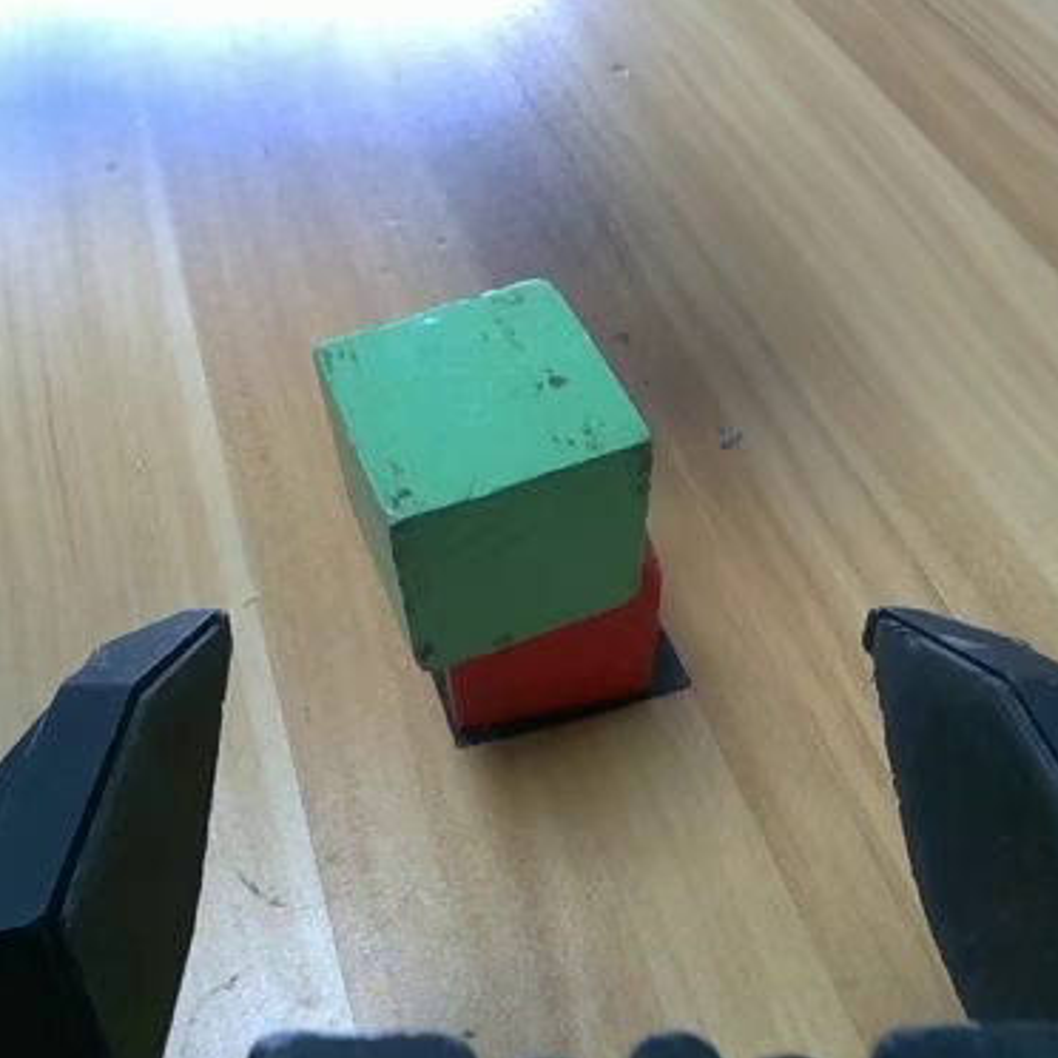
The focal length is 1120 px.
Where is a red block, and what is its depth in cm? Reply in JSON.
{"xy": [590, 664], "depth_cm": 21.4}
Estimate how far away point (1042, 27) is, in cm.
35.8
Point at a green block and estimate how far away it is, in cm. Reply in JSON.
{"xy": [487, 436], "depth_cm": 16.5}
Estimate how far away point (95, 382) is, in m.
0.289
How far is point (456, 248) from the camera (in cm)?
31.4
